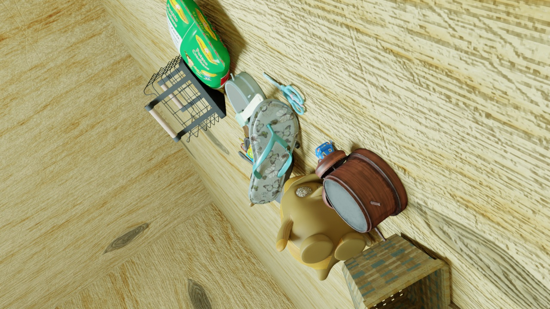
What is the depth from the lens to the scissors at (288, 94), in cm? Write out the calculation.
Edge pixels: (265, 72), (302, 114)
True size across the line of sight ≈ 10.3 cm
Size in the image = √((302 − 265)² + (114 − 72)²) = 56 px
Focal length ≈ 390 px
Depth = focal length × true size / size in the image = 390 × 10.3 / 56 = 71.7 cm
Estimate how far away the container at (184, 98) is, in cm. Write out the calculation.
Edge pixels: (157, 71), (209, 127)
True size across the line of sight ≈ 19.2 cm
Size in the image = √((209 − 157)² + (127 − 71)²) = 76 px
Depth = focal length × true size / size in the image = 390 × 19.2 / 76 = 98.5 cm
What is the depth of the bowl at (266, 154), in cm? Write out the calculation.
Edge pixels: (280, 137), (256, 178)
True size across the line of sight ≈ 11.0 cm
Size in the image = √((280 − 256)² + (178 − 137)²) = 48 px
Depth = focal length × true size / size in the image = 390 × 11.0 / 48 = 89.4 cm
